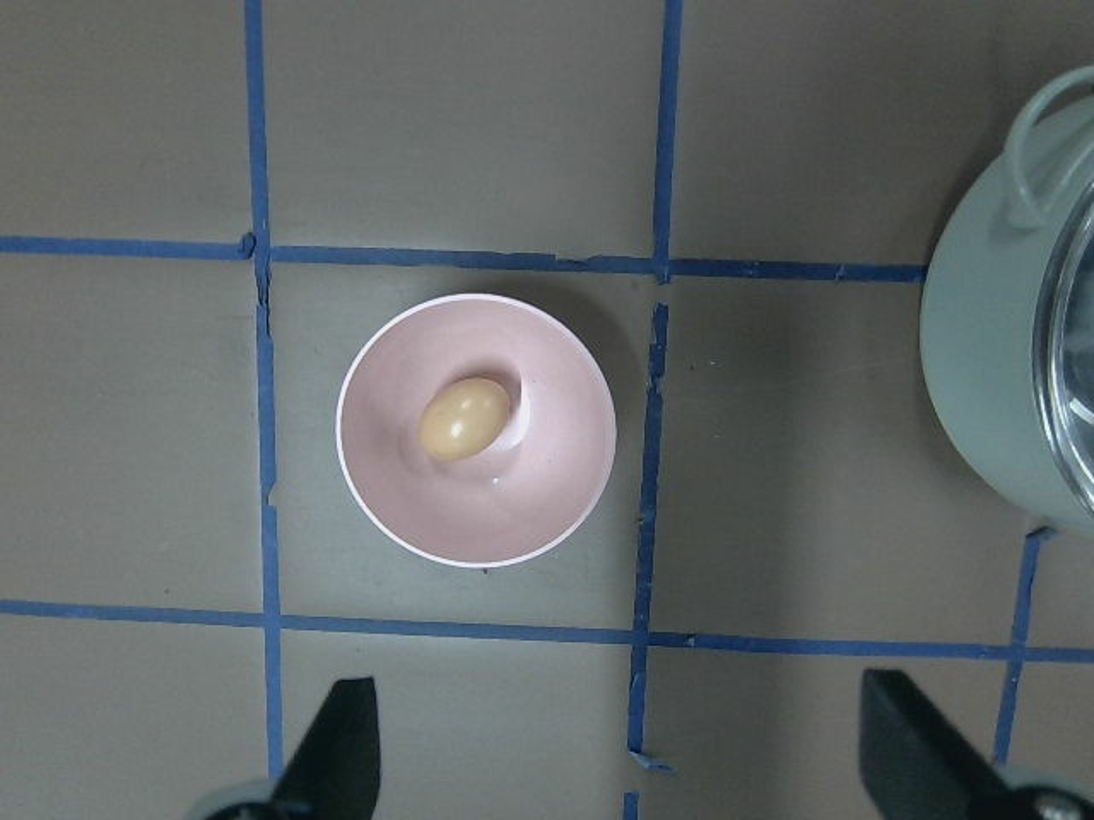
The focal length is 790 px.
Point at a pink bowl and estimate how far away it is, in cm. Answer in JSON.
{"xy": [496, 508], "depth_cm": 48.0}
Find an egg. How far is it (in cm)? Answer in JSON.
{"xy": [465, 417], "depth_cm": 45.3}
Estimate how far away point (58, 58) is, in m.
0.456
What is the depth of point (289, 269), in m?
0.474
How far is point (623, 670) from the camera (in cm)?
51.5
